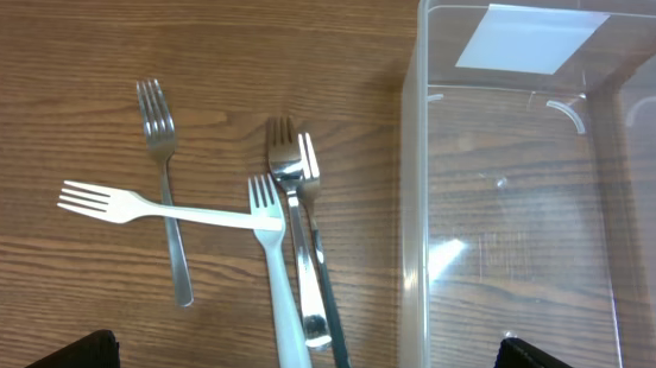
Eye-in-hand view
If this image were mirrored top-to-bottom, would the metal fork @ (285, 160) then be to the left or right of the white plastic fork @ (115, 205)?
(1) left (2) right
(2) right
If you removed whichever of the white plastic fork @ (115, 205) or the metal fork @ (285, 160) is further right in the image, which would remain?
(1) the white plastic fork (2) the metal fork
(1) the white plastic fork
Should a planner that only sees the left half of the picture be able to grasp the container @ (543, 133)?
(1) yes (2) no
(2) no
